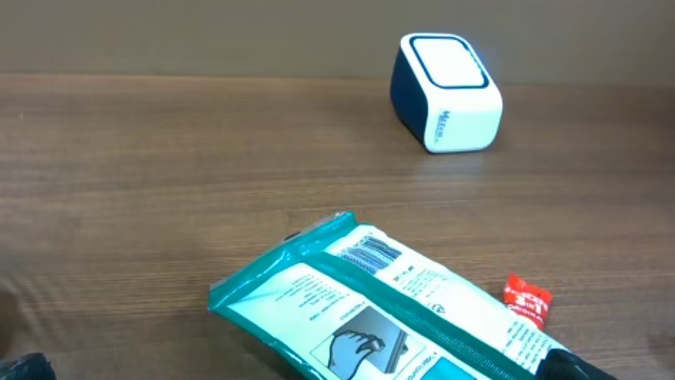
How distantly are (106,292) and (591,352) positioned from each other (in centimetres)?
32.2

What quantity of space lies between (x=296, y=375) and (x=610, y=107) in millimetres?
618

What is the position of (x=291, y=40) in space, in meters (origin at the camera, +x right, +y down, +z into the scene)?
(-0.059, -0.188, 0.592)

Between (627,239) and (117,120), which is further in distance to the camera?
(117,120)

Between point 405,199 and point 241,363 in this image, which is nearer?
point 241,363

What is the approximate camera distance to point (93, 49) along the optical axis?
1.763 ft

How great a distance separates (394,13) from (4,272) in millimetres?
513

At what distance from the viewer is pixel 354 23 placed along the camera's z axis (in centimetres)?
60.0

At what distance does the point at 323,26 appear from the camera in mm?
592

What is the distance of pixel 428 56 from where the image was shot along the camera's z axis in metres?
0.51

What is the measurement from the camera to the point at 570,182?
493 millimetres

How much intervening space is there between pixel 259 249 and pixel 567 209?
295 millimetres

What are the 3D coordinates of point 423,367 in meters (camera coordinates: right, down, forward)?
(0.042, 0.088, 0.228)

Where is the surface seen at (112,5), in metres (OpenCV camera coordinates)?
(-0.257, -0.211, 0.516)

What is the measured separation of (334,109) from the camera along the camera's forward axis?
1.830ft

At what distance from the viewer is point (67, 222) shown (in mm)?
338

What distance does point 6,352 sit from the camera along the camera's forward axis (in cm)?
24.4

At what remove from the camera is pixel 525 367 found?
0.24 meters

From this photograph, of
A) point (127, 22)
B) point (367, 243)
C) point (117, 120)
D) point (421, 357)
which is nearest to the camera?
point (421, 357)

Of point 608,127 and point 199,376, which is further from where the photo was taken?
point 608,127

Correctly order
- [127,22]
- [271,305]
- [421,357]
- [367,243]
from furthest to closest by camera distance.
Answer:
1. [127,22]
2. [367,243]
3. [271,305]
4. [421,357]

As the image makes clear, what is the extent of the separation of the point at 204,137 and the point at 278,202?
12.7cm

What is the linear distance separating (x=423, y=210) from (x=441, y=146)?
10.8cm
